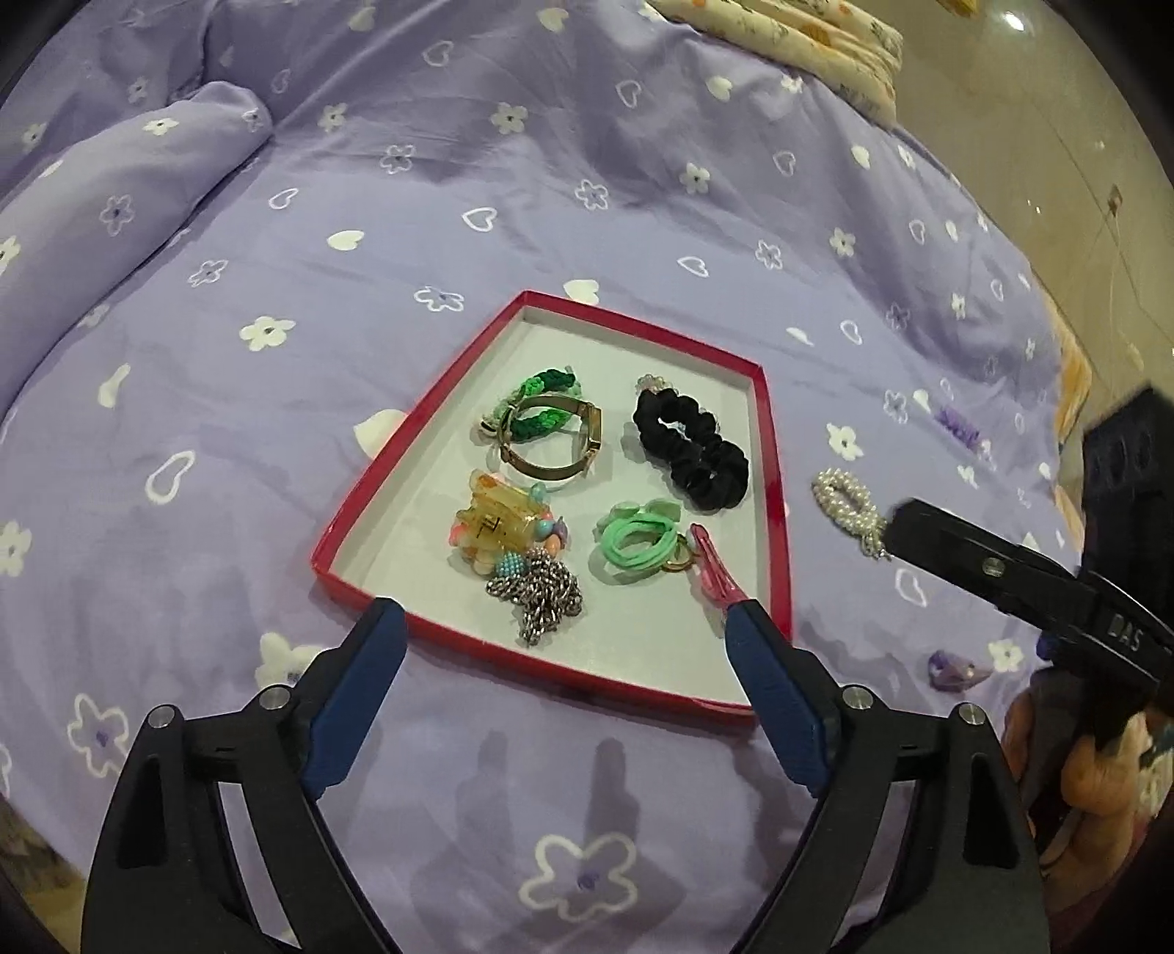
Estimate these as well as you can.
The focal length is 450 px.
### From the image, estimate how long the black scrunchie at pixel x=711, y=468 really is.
9.1 centimeters

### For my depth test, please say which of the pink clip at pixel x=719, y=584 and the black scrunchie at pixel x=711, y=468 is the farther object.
The black scrunchie

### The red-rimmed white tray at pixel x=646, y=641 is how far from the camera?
19.9 centimeters

